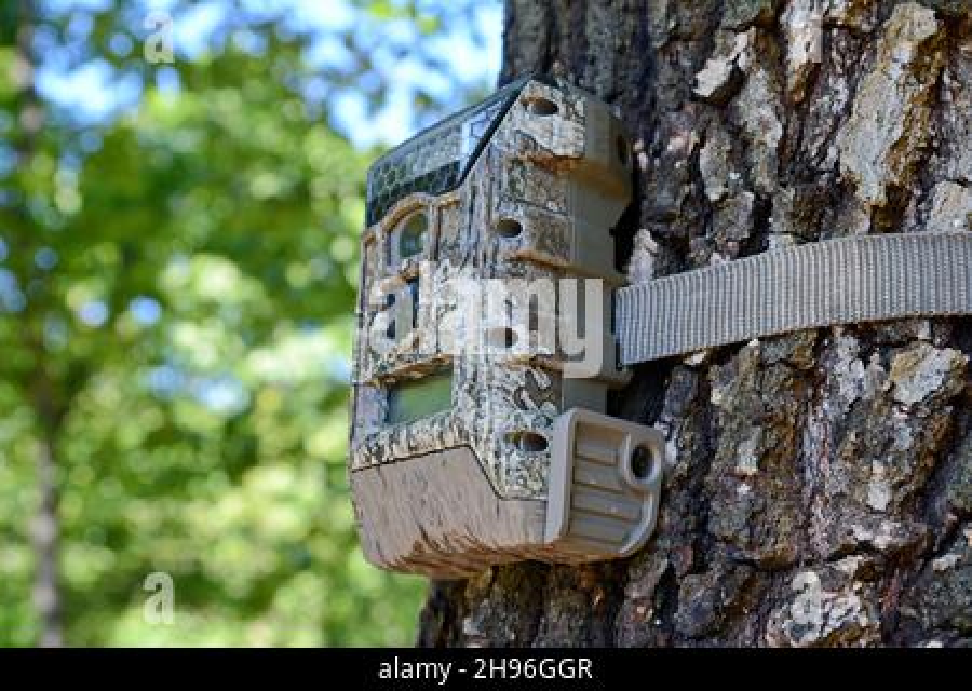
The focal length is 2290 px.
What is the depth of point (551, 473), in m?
0.618
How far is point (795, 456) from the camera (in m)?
0.612
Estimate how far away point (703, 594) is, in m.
0.618
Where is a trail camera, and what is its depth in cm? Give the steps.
Pixel: (497, 342)
Endpoints: (484, 566), (506, 87)
Size in the image = √((506 - 484)² + (566 - 87)²) = 480 px
Physical size ≈ 13.5 cm
Depth = focal length · physical size / size in the image = 2290 · 13.5 / 480 = 64.4 cm
